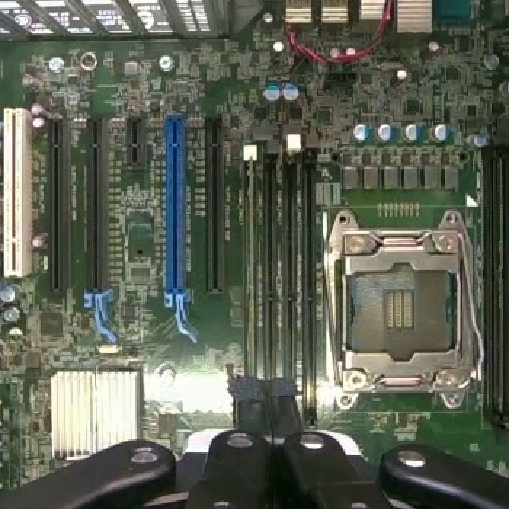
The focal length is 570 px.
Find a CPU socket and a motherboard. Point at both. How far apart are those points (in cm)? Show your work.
CPU socket: pixel (405, 335), depth ≈ 29.5 cm
Motherboard: pixel (204, 215), depth ≈ 29.9 cm
Difference in the image plane ≈ 12.1 cm
Depth difference = 29.9 − 29.5 = 0.4 cm
Distance = √(difference in the image plane² + depth difference²) = √(12.1² + 0.4²) = 12.1 cm
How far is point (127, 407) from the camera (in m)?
0.29
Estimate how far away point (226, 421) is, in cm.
29.9
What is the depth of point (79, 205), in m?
0.30
